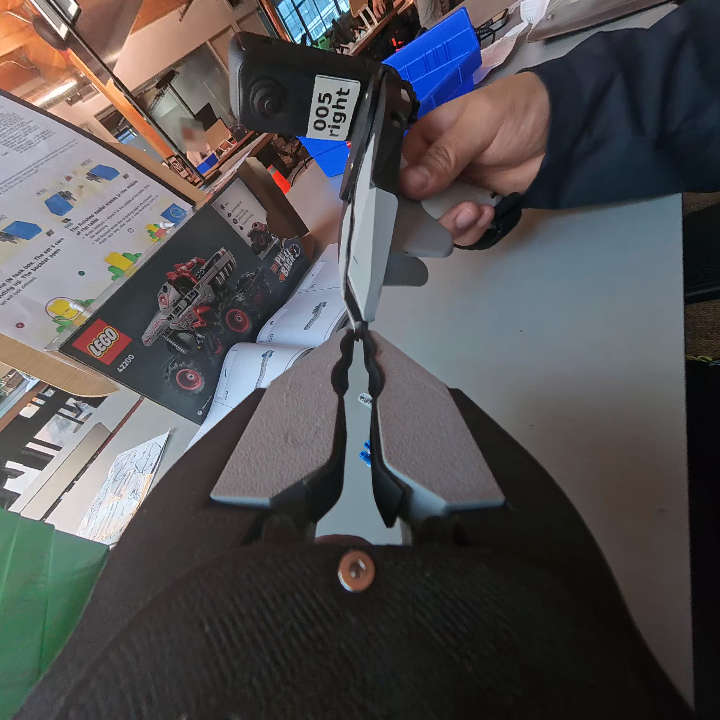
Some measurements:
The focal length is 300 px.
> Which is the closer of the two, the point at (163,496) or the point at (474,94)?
point at (163,496)
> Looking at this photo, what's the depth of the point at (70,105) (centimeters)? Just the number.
486.9
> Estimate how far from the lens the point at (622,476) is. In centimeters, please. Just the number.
13.0
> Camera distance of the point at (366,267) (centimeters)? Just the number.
14.9
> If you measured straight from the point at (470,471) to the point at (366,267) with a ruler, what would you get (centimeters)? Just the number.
10.9
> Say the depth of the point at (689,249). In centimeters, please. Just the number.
24.7
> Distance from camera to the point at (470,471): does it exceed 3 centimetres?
yep
